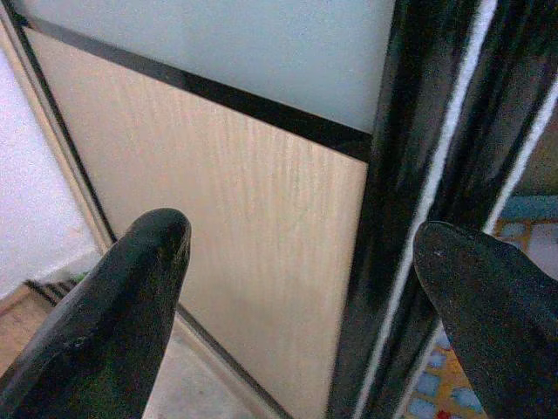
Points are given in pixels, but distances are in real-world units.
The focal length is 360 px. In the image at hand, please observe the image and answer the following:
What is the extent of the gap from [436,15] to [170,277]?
156mm

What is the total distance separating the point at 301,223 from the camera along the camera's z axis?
12.66 inches

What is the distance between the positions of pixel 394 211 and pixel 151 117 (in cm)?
33.6

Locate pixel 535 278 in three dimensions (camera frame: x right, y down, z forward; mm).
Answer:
(48, 13, 67)

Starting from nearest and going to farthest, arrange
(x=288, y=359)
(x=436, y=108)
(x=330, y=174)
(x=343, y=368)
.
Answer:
(x=436, y=108) < (x=330, y=174) < (x=343, y=368) < (x=288, y=359)

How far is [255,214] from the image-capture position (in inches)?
14.70

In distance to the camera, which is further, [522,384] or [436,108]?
[436,108]

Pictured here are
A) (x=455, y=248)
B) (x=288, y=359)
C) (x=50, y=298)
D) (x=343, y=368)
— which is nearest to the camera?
(x=455, y=248)

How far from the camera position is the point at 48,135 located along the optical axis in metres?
0.842

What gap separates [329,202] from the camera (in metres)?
0.278

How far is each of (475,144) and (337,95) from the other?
86 mm

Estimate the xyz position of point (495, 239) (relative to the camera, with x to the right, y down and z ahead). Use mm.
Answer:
(49, 7, 80)

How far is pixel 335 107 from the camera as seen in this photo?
0.233m

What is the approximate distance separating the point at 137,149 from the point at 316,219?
13.79 inches

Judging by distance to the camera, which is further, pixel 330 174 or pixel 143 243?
pixel 330 174

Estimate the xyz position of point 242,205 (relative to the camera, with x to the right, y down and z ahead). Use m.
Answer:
(-0.041, -0.005, 0.384)

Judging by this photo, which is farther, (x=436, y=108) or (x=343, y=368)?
(x=343, y=368)

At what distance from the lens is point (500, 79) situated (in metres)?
0.173

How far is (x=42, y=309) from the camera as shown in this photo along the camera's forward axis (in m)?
0.929

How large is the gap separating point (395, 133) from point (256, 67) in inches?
5.03

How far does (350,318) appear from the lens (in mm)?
335

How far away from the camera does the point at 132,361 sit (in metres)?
0.065
